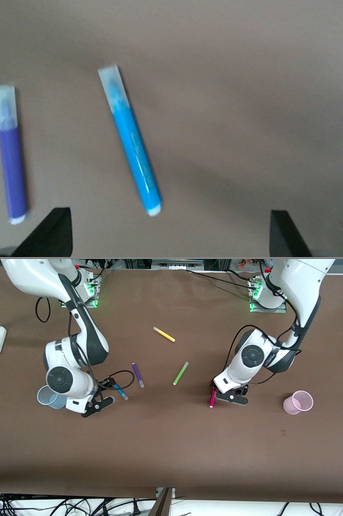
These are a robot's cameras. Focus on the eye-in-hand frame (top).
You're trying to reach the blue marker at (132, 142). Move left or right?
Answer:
For the blue marker at (132, 142), it's left.
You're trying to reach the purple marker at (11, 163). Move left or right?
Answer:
For the purple marker at (11, 163), it's left.
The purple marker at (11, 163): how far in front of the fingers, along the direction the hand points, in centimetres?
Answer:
Estimated 13.0 centimetres.
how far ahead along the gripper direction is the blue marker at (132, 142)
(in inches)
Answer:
4.5 inches or so.
